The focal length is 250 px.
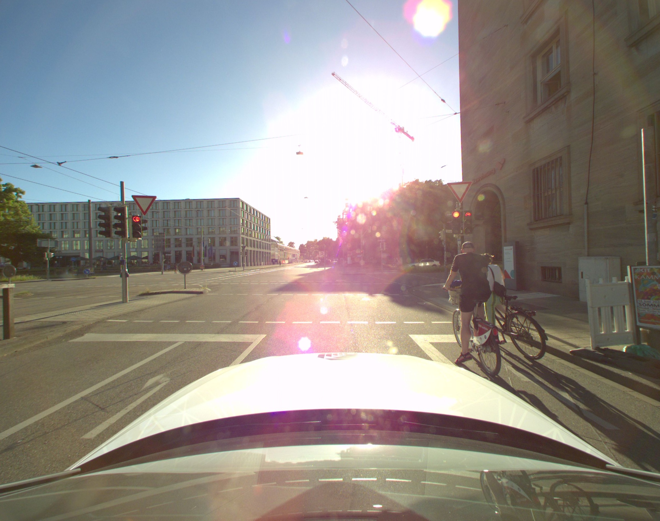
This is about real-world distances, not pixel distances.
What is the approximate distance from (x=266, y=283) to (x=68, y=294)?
10220 millimetres

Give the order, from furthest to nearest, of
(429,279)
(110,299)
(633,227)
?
1. (429,279)
2. (110,299)
3. (633,227)

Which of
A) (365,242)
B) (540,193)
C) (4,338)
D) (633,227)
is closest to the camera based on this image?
(4,338)

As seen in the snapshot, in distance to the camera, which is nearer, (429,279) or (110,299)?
(110,299)

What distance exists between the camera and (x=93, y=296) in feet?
39.0

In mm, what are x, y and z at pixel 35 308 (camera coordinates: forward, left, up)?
(8826, 10679, -1744)

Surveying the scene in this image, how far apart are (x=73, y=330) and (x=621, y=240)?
1362cm

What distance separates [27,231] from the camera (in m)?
36.7

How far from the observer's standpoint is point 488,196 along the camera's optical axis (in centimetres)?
1291

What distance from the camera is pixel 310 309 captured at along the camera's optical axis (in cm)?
790

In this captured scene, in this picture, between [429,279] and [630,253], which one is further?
[429,279]

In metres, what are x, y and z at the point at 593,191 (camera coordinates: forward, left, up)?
(7.15, -7.49, 1.92)

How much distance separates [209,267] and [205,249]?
9949 millimetres

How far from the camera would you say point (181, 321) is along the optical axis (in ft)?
20.9

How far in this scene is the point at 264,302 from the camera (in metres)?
9.30

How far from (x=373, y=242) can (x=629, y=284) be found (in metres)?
41.2

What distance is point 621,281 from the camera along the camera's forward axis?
3700 millimetres

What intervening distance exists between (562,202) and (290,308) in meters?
9.54

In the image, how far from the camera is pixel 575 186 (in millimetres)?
7632

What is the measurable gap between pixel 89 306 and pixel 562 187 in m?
16.4

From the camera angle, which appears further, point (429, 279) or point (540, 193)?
point (429, 279)

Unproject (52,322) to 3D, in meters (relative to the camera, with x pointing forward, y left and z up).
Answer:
(6.36, 7.27, -1.61)

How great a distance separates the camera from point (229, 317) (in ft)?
22.5
